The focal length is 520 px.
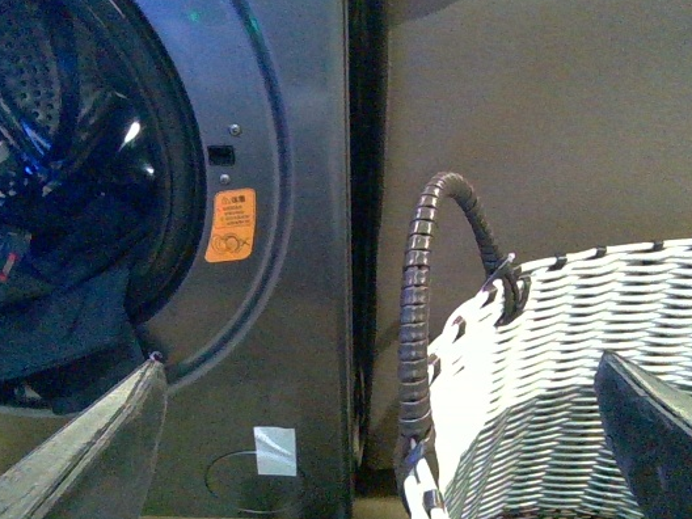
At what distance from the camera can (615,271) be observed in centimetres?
34.6

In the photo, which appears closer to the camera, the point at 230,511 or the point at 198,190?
the point at 198,190

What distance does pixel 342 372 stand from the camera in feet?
1.53

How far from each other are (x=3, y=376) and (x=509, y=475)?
41.2cm

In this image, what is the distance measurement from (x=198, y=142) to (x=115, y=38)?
3.21 inches

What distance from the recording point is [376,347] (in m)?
0.48

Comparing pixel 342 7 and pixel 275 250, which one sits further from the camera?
pixel 275 250

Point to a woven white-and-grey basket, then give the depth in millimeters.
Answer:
[561, 378], 383 millimeters

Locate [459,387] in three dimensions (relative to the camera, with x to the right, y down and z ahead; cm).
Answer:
(5.9, 6.7, 27.7)

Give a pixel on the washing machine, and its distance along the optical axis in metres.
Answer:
(287, 127), 0.347 metres

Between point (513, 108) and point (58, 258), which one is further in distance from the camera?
point (58, 258)

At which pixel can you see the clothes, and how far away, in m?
[25, 338], 0.415 m

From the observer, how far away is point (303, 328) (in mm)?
437

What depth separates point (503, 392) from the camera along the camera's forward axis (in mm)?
364

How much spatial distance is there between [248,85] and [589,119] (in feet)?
0.75

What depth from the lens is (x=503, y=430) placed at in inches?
15.37

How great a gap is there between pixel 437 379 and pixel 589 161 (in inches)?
8.96

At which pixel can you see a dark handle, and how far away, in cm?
[423,286], 20.2 cm

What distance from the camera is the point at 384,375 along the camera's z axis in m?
0.50

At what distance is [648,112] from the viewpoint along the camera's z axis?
1.154 ft

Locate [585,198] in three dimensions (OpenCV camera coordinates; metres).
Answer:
(0.175, -0.045, 0.388)
